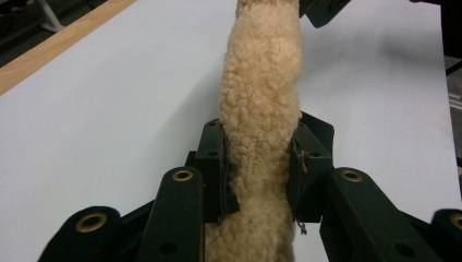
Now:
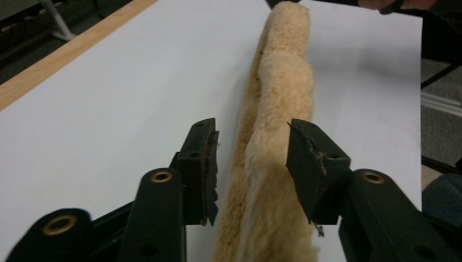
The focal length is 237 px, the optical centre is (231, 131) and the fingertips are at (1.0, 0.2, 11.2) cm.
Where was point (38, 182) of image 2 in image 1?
[35, 183]
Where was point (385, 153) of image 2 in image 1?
[415, 148]
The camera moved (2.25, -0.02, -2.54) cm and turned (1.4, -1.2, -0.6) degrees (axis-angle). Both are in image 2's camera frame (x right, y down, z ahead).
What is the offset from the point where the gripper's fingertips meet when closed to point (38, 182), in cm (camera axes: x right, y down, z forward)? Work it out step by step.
Match in image 1: (35, 183)
Lens distortion: small
Corrected for the turn = (35, 183) rotated by (-1.4, 1.2, 0.6) degrees = (42, 186)
Disparity in x = 42 - 38 = 4 px, too small to triangulate
Estimated depth ≈ 24.9 cm
Right of the camera ≈ -20.4 cm
Down from the camera ≈ 5.5 cm
From the fingertips = (right, down, depth) - fingertips = (-20.4, 5.5, 24.9) - (1.0, 0.2, 11.2) = (-21.4, 5.3, 13.7) cm
Between the fingers? no
